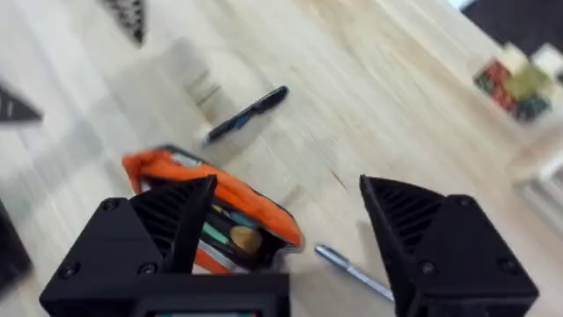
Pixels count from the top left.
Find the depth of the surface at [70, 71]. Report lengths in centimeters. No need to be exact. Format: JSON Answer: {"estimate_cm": 49}
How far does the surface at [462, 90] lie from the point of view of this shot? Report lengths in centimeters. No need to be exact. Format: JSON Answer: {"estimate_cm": 45}
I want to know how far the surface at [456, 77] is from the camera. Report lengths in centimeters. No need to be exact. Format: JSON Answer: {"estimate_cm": 46}
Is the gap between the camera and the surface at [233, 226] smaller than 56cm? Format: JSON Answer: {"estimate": true}
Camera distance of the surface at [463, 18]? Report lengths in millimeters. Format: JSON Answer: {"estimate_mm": 489}
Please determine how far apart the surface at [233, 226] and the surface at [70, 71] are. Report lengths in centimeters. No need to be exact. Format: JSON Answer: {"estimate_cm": 36}
